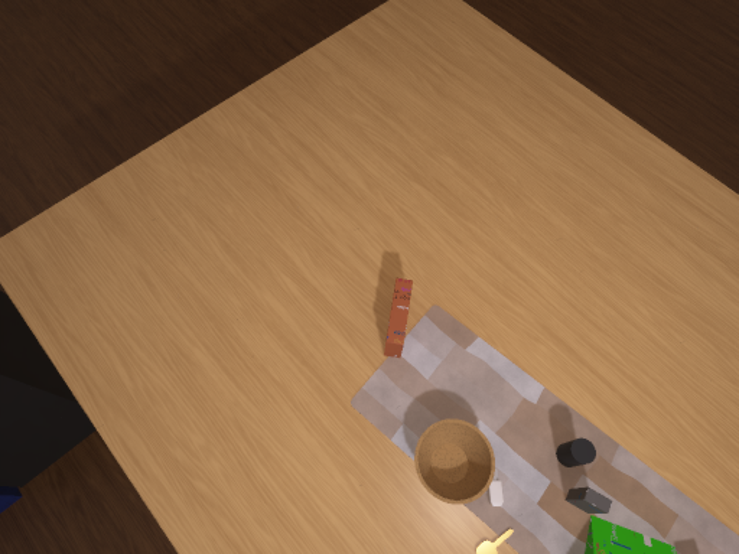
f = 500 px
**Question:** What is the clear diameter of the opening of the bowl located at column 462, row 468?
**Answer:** 9.4 centimetres

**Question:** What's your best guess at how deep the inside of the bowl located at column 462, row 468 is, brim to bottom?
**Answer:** 4.4 centimetres

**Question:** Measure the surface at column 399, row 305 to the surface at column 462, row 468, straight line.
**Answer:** 23.6 centimetres

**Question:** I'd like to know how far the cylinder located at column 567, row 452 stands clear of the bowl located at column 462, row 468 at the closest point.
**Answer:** 9.8 centimetres

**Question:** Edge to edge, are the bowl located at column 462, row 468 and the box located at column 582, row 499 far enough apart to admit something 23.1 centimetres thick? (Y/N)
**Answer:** N

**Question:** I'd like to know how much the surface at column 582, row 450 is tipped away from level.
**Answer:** 1°

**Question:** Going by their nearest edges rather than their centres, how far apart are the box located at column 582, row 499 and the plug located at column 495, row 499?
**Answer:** 8.5 centimetres

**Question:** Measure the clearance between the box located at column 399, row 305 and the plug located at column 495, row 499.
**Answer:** 19.2 centimetres

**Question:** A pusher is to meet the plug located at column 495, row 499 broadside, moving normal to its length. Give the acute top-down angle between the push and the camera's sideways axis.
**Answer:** 2°

